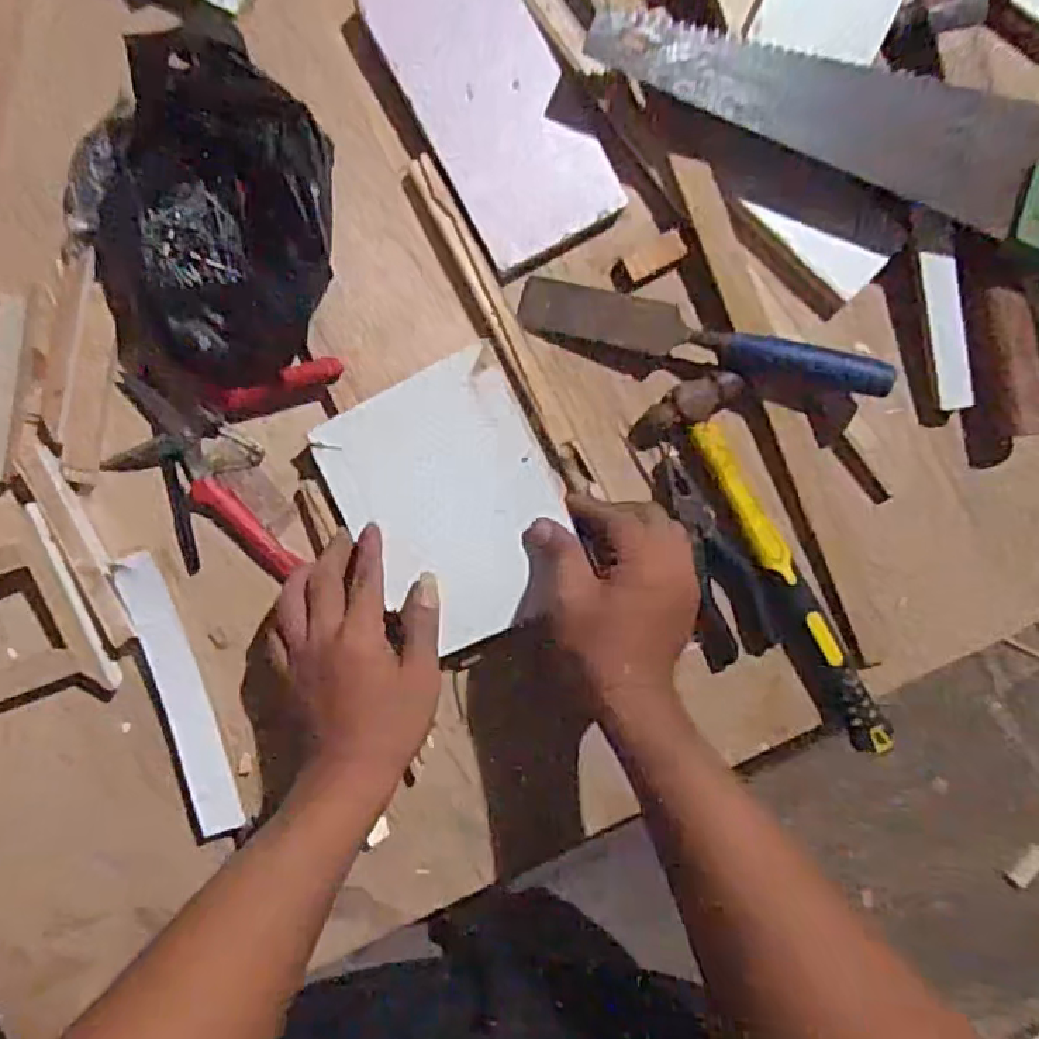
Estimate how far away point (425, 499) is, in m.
0.536
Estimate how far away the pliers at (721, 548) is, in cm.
58.2
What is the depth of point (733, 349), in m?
0.531
